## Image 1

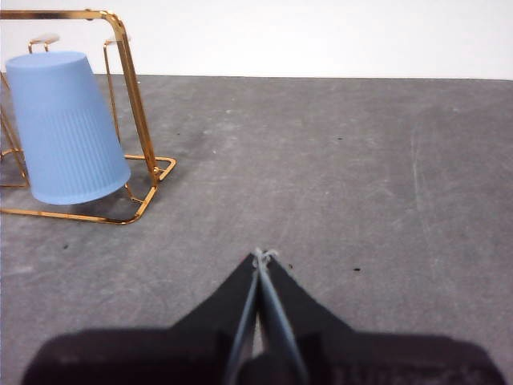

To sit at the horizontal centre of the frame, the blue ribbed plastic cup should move right.
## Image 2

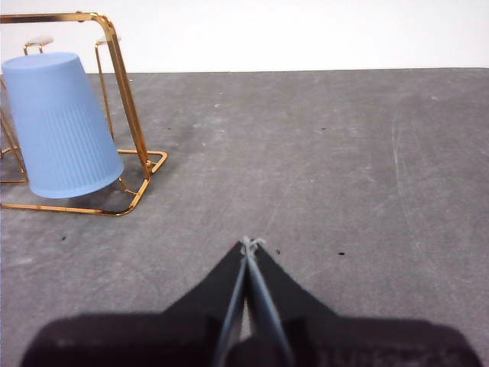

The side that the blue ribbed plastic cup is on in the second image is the left.
